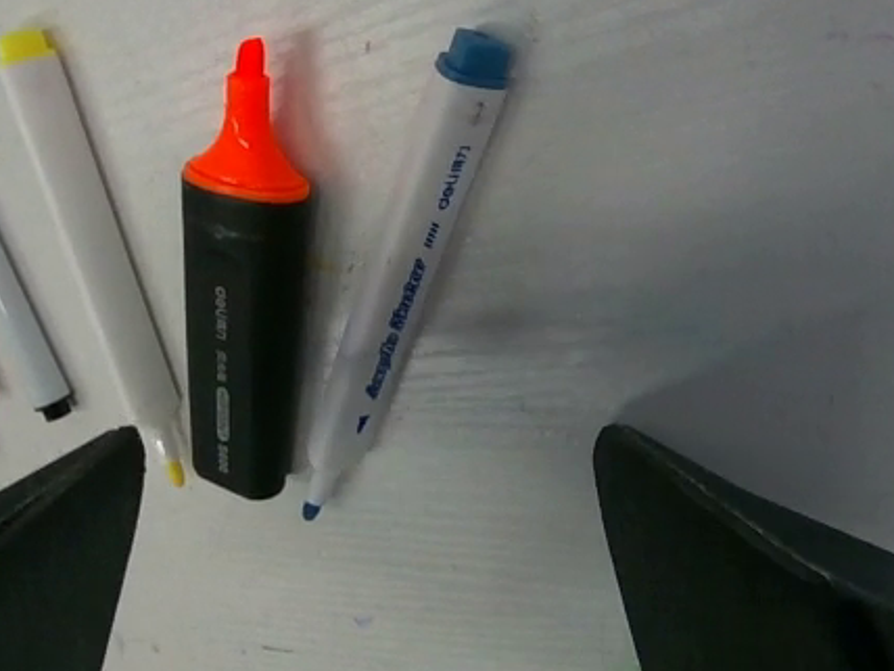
Would a 1 cm slot accommodate the pen barrel @ 243,245 widthwise?
A) Yes
B) No
B

how wide would u say the white pen @ 456,116 is
1.3 cm

Between the yellow cap @ 19,47 and the orange cap @ 243,164, which is further from where the shot was taken?
A) the yellow cap
B) the orange cap
A

